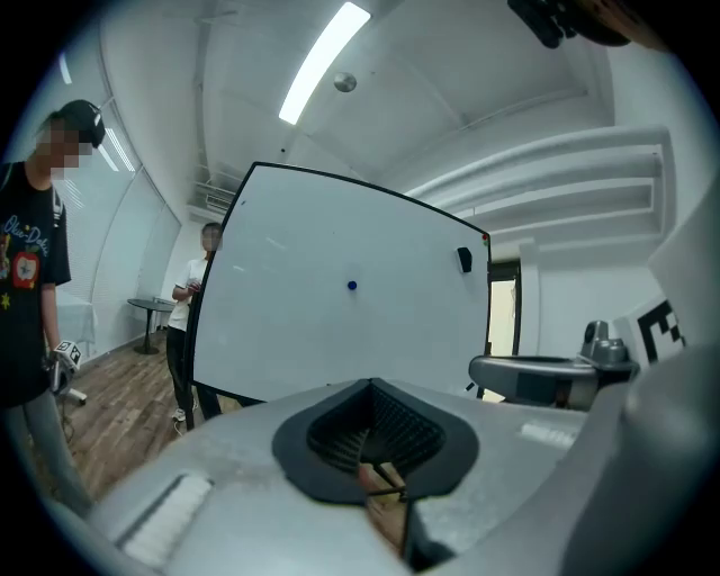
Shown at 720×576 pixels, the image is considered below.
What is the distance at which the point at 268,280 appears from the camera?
52.0 cm

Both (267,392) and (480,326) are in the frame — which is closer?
(267,392)

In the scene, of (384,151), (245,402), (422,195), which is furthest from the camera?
(384,151)

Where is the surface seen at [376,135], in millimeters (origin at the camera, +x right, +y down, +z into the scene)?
(152, -1737, 1516)

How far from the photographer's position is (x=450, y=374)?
0.63 metres

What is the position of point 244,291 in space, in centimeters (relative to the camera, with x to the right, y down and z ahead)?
(-39.0, 0.7, 49.6)

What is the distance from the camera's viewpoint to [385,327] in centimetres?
59.1

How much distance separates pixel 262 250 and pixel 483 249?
100.7 centimetres

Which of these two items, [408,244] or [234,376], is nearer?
[234,376]

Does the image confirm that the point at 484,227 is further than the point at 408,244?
Yes

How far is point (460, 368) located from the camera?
64.6 cm

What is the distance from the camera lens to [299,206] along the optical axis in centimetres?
57.7

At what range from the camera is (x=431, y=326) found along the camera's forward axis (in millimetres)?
635

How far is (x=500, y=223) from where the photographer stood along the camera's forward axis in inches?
37.04

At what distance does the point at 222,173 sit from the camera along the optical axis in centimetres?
225.5

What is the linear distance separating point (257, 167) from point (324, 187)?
0.32 metres

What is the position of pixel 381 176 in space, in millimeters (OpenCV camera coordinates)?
(261, -1553, 2052)

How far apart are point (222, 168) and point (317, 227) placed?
3.44m

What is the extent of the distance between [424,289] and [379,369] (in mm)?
348

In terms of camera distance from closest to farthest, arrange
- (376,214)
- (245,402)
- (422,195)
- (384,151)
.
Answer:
1. (245,402)
2. (376,214)
3. (422,195)
4. (384,151)

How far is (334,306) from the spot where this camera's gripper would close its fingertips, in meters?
0.46

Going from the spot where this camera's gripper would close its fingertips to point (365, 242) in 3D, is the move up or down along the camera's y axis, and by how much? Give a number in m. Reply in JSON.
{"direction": "up", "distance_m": 0.230}

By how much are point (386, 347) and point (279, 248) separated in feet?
1.67

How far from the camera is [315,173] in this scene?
1.997 ft

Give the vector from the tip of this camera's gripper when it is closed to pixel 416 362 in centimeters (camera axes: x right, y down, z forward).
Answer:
(19.8, 22.5, 49.2)

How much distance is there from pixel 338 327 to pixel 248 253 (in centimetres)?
40.3

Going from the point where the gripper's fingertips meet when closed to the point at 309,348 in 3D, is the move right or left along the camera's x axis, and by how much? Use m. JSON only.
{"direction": "left", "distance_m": 0.180}
